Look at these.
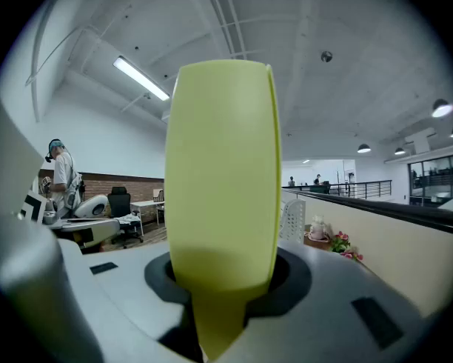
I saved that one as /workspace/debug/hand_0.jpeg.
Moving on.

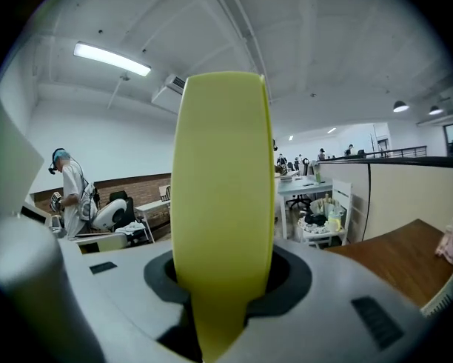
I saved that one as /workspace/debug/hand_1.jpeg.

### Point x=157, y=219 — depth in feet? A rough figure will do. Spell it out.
Eight feet.

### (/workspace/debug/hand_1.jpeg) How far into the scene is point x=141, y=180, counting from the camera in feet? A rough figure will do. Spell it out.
Eight feet.

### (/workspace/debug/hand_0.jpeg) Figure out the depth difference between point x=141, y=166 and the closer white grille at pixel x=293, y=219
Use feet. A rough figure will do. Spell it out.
Seven feet.

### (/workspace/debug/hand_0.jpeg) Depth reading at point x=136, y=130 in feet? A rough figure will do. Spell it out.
Eight feet.

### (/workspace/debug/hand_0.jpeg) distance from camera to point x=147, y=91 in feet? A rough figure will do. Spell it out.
Five feet.

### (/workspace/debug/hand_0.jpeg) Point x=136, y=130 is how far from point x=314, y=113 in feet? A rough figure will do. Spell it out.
Eighteen feet.

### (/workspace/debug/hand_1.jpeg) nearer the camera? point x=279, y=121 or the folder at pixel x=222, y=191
The folder at pixel x=222, y=191.

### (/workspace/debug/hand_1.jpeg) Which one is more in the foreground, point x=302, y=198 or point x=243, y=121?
Point x=243, y=121.

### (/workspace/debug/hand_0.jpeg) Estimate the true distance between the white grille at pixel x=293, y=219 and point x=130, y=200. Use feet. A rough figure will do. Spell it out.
Nine feet.

